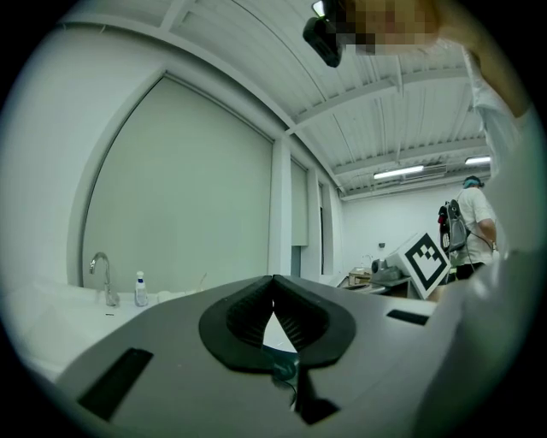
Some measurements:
Question: what depth is point x=344, y=254 at
Answer in m. Just the number.
Answer: 3.14

Question: Give me the range from the camera to point x=226, y=168. Answer in m. Just the number.
Answer: 1.04

Question: Depth-wise, which is further back, point x=199, y=242 or point x=314, y=275?
Answer: point x=314, y=275

Question: How much farther into the scene does point x=379, y=180 lie than point x=385, y=150 (m)? Just the number.
Answer: 0.98

Question: Give me the direct distance from point x=379, y=180 to point x=385, y=150. Answer in m. Just the number.
Answer: 1.26

Question: distance camera point x=369, y=194
Answer in m. Just the number.
Answer: 2.95

